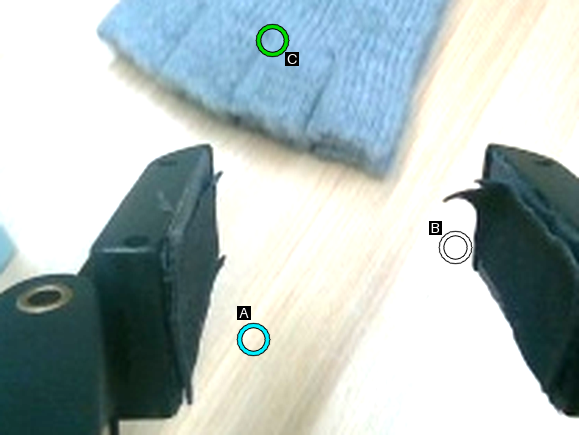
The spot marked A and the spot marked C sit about nine centimetres from each other.
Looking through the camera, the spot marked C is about eighteen centimetres away.
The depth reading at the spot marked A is sixteen centimetres.
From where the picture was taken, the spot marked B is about seventeen centimetres away.
